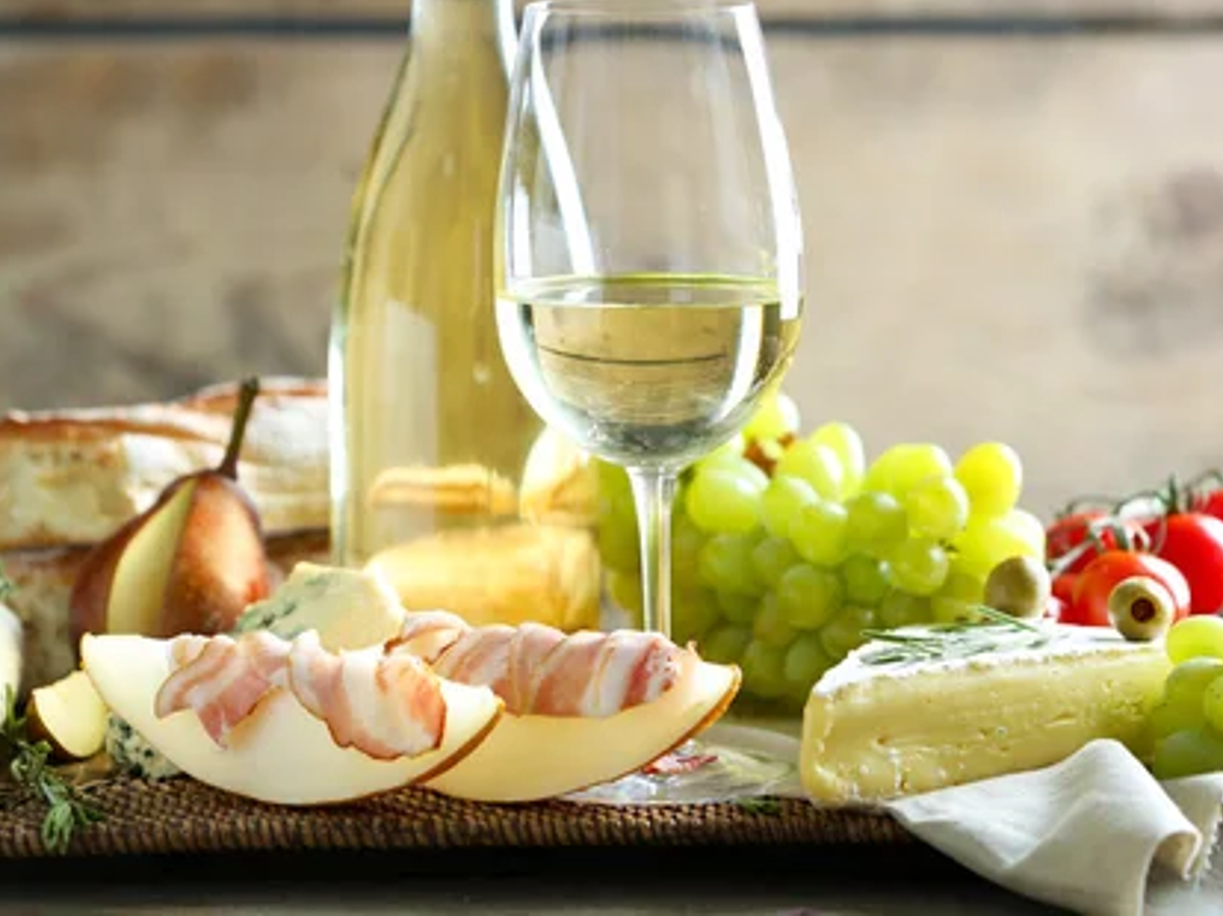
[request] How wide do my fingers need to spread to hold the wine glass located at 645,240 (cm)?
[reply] 8.5 cm.
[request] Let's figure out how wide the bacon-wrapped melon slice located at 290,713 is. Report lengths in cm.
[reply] 4.5 cm.
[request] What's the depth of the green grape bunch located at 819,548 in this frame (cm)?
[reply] 100.9 cm.
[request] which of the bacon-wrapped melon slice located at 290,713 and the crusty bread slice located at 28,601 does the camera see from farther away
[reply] The crusty bread slice.
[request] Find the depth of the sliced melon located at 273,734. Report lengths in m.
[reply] 0.878 m.
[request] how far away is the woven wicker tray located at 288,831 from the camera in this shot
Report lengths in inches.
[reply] 34.4 in.
